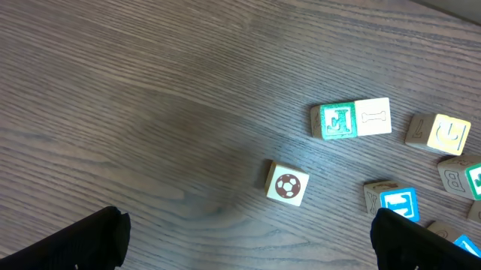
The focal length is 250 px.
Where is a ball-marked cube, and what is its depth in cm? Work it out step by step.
Position in the image: (286, 183)
Edge pixels: (267, 178), (304, 188)
Apparent span = √((304 − 267)² + (188 − 178)²) = 38 px
Real span ≈ 3.3 cm
Distance from the camera = focal length × real span ÷ apparent span = 250 × 3.3 ÷ 38 = 21.7 cm
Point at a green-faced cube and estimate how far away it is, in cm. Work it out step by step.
Position in the image: (333, 116)
Edge pixels: (311, 123), (356, 119)
Apparent span = √((356 − 311)² + (123 − 119)²) = 45 px
Real span ≈ 3.9 cm
Distance from the camera = focal length × real span ÷ apparent span = 250 × 3.9 ÷ 45 = 21.7 cm
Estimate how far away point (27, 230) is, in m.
0.248
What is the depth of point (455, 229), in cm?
21.9
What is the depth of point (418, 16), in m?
0.236
